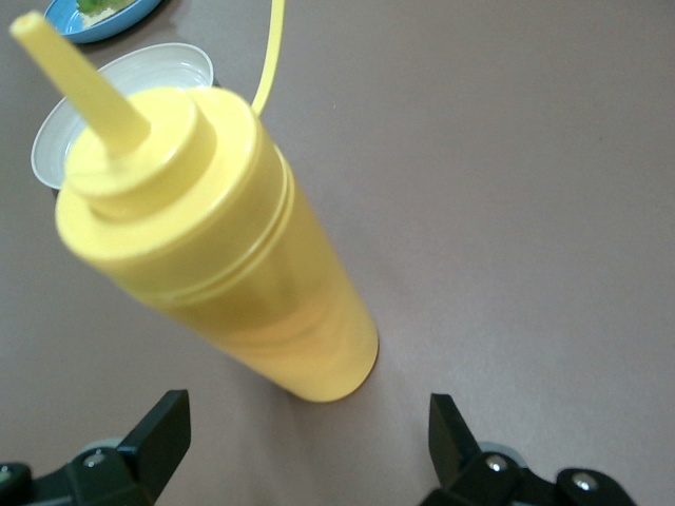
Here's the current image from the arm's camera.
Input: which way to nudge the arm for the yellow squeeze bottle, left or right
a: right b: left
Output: b
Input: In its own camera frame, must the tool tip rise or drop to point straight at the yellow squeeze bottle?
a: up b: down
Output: a
